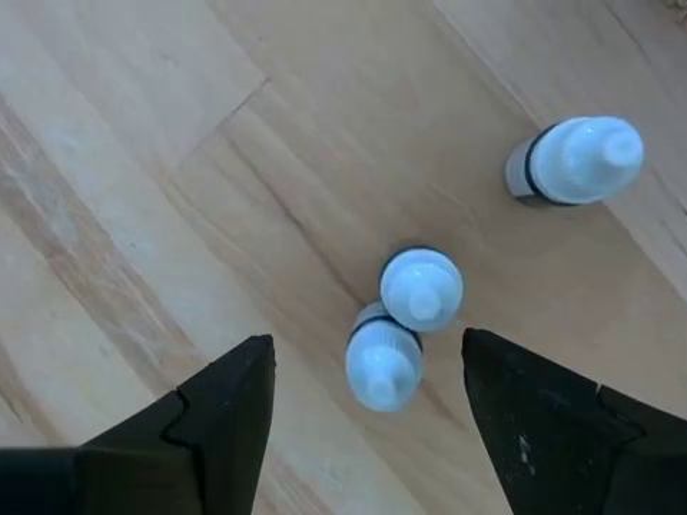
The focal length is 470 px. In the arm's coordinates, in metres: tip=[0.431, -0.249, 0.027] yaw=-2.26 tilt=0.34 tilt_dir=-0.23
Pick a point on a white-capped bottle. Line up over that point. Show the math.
White-capped bottle: at (571, 165)
Where the gripper would land: (365, 343)
Error right in the image ≈ 0.039 m
Error up in the image ≈ 0.039 m
Image right, in the arm's axes = (cos(yaw), sin(yaw)) = (cos(-2.26), sin(-2.26)) = (-0.636, -0.772)
Image up, in the arm's axes = (-sin(yaw), cos(yaw)) = (0.772, -0.636)
Move = error right × image right + error up × image up = 0.039 × (-0.636, -0.772) + 0.039 × (0.772, -0.636) = (0.005, -0.055) m
New position = tip + move = (0.431, -0.249) + (0.005, -0.055) = (0.436, -0.304) m
Length of the move = √(0.005² + (-0.055)²) = 0.055 m
Lined up to begin with (within 0.02 m)? 0.055 ≥ 0.02, so no
